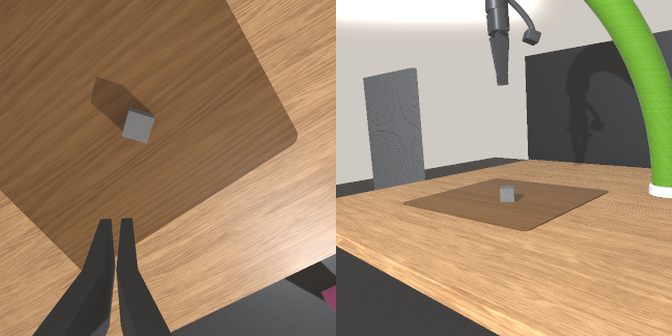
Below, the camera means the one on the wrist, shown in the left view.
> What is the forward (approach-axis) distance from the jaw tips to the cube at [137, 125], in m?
Estimated 0.235 meters.
